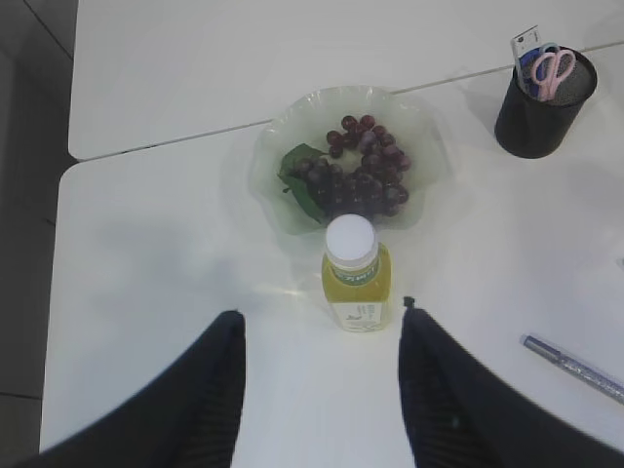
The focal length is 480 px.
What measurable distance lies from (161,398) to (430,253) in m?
0.503

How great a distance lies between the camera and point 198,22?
2.561 ft

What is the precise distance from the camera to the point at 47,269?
116.3 cm

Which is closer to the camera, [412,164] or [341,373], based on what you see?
[341,373]

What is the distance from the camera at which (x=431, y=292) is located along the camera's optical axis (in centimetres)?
53.5

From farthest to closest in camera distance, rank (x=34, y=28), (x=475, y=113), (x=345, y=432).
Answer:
(x=34, y=28), (x=475, y=113), (x=345, y=432)

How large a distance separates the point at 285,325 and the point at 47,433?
0.286 metres

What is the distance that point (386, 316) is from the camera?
0.487 m

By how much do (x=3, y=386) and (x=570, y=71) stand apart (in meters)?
1.095

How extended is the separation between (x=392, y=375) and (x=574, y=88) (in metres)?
0.364

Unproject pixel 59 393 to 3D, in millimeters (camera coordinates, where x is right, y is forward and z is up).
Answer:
(-287, 550, -198)

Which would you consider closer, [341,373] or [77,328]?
[341,373]

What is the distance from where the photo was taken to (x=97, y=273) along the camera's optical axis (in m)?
0.609

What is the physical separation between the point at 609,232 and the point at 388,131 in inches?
10.73

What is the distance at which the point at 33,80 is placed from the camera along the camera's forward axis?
127.5cm

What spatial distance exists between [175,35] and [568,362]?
70.9 cm

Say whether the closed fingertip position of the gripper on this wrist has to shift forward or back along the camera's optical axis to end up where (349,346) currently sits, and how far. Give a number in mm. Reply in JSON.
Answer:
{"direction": "forward", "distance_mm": 402}

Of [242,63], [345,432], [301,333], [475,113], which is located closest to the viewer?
[345,432]

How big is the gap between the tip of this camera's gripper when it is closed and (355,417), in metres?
0.410

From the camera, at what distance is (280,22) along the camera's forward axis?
29.67 inches

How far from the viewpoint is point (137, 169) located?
67.1cm

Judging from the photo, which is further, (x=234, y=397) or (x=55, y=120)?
(x=55, y=120)

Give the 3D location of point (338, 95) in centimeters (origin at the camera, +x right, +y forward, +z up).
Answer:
(3.3, 61.4, 15.9)

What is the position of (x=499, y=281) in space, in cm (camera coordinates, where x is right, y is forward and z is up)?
(20.5, 52.9, -6.8)

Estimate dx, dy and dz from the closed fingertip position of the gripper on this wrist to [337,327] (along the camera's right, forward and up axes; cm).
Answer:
(2.5, 41.3, -8.9)

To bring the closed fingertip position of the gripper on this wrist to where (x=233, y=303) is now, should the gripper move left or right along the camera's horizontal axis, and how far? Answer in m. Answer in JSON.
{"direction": "left", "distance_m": 0.096}

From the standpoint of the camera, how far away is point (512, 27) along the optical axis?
682mm
